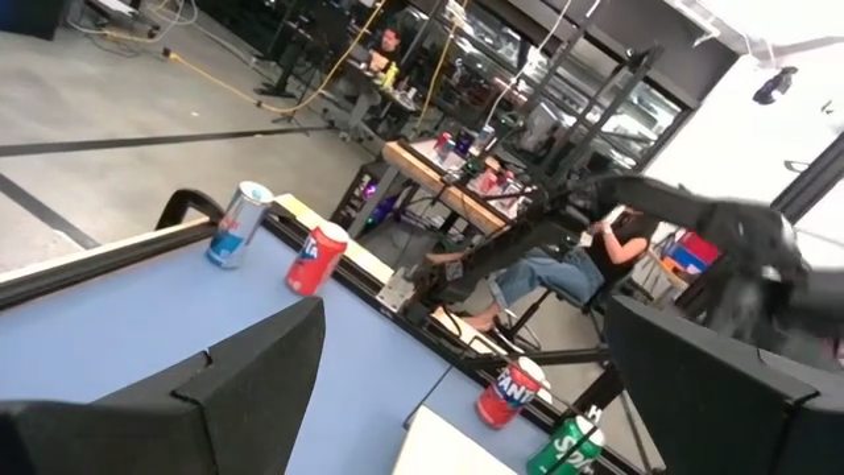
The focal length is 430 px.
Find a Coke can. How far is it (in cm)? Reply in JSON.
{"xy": [508, 395], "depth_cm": 70.7}
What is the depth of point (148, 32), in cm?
389.4
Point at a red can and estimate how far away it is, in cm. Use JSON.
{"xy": [326, 243], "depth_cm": 69.9}
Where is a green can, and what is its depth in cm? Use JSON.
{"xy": [575, 428], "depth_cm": 66.8}
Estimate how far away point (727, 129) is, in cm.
403.1
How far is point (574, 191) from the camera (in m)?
0.623
